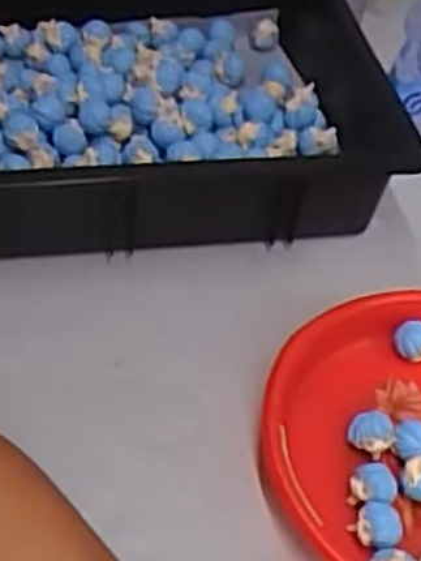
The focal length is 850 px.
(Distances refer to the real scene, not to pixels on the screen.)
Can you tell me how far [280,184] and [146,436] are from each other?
209mm

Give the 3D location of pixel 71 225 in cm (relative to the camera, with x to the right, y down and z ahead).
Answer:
(-10.2, -4.0, 61.9)

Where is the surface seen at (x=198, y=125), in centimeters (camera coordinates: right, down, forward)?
(-1.1, -12.4, 70.2)

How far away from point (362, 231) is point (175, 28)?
10.57 inches

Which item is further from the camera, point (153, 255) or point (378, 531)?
point (153, 255)

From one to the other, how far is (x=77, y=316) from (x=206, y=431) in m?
0.131

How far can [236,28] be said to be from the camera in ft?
2.772

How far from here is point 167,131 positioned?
68.6 cm

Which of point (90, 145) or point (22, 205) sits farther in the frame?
point (90, 145)

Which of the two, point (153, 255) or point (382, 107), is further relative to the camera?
point (382, 107)

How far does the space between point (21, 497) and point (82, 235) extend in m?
0.242

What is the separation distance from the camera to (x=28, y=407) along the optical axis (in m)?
0.557

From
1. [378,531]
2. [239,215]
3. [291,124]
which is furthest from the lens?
[291,124]

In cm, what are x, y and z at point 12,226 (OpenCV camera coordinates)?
(-14.3, -3.9, 60.9)

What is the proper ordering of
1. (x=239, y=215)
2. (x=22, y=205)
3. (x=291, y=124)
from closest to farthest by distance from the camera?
(x=22, y=205), (x=239, y=215), (x=291, y=124)

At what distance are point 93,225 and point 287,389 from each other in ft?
0.613

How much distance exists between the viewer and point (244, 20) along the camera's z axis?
0.837 meters

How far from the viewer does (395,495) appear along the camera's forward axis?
536 mm

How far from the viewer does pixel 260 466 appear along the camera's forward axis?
0.543 m

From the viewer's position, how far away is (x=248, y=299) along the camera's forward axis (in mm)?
631

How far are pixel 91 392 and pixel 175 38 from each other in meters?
0.371

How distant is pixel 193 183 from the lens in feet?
1.992

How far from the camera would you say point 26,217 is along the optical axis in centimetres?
60.3
